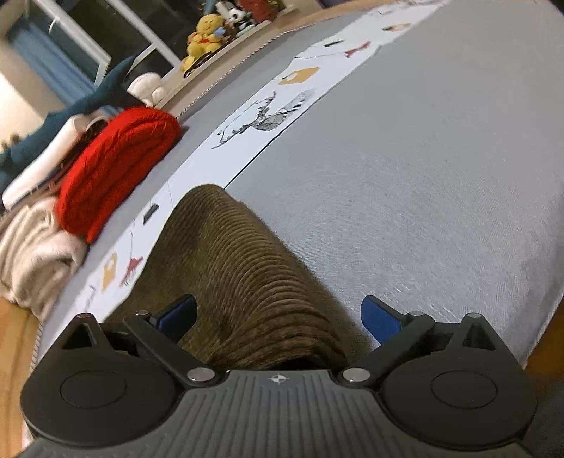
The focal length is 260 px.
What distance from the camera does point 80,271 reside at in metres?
0.775

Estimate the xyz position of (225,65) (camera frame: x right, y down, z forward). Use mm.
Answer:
(-303, -947, 1214)

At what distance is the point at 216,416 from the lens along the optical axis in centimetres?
4.3

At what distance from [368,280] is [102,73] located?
6.421ft

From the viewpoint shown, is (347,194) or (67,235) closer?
(347,194)

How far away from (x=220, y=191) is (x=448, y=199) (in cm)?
21.5

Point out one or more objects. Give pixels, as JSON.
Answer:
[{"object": "pants", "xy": [239, 275]}]

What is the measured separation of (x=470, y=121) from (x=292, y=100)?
0.328m

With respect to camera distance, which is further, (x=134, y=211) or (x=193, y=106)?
(x=193, y=106)

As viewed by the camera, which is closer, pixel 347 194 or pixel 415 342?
pixel 415 342

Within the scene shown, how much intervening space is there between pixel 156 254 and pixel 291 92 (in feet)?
1.274

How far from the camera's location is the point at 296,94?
0.437 meters

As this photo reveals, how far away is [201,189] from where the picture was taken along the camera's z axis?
0.278 metres

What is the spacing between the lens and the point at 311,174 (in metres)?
0.264

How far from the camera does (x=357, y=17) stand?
2.050 feet

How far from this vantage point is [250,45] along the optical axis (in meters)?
1.200

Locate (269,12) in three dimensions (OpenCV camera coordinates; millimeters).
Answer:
(-59, -1279, 1100)

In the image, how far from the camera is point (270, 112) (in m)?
0.458
